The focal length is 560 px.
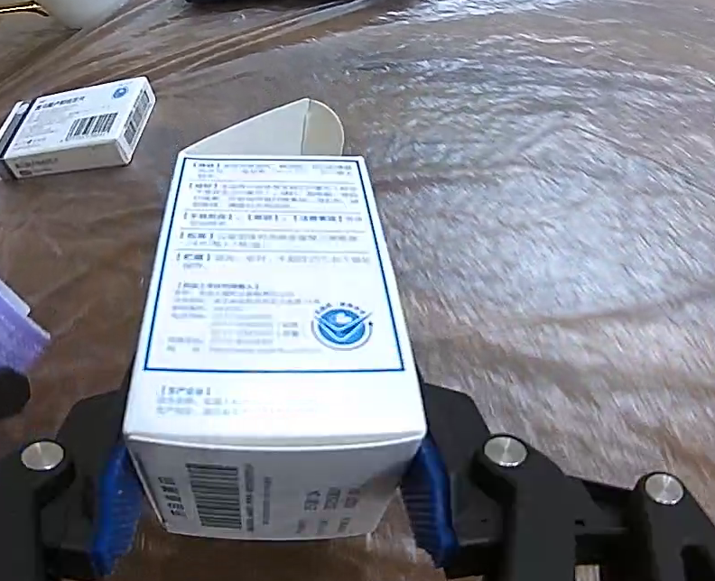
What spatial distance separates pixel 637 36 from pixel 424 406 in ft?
0.832

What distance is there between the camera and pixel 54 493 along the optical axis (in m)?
0.070

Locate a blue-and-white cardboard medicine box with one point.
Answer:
(270, 314)

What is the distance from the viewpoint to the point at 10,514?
0.061 metres

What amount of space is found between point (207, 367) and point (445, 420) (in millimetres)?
42

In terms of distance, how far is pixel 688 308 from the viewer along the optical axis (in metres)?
0.168

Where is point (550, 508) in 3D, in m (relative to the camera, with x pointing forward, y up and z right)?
(0.073, -0.032, 0.028)

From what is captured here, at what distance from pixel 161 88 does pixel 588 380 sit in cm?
25.7

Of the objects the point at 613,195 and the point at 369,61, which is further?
the point at 369,61

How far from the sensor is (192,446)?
8.4cm

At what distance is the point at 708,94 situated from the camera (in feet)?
0.719

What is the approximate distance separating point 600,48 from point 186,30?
0.248 metres

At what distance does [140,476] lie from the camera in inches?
3.59

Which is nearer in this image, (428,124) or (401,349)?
(401,349)

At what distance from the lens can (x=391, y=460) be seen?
9.3 cm

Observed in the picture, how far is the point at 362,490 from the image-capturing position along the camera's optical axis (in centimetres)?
10.0

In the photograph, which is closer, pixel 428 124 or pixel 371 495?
pixel 371 495

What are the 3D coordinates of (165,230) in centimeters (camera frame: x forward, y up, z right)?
(11.0, 1.2, -4.0)
